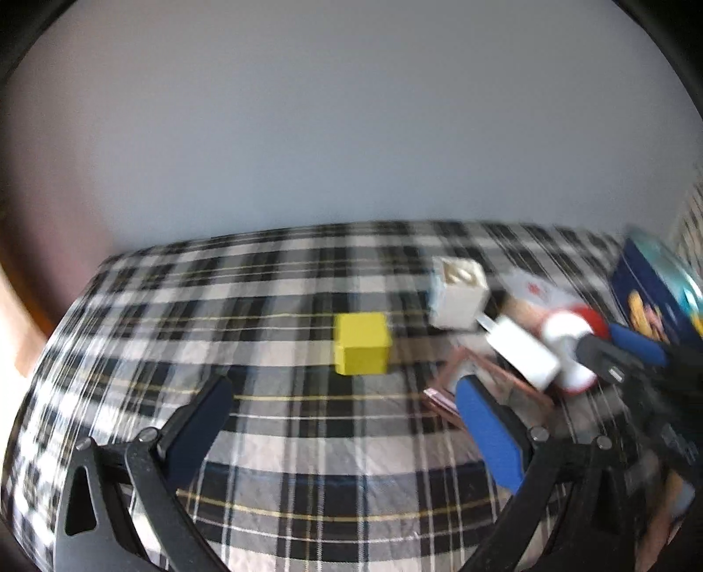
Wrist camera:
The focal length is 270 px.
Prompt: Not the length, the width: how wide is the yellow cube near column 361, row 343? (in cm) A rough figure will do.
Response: 3 cm

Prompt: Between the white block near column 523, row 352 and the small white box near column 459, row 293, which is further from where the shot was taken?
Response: the small white box

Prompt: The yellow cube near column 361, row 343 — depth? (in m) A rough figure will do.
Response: 0.15 m

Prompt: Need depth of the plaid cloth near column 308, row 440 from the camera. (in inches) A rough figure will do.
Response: 5 in

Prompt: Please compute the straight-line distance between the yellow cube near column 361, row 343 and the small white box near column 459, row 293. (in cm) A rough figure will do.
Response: 7 cm

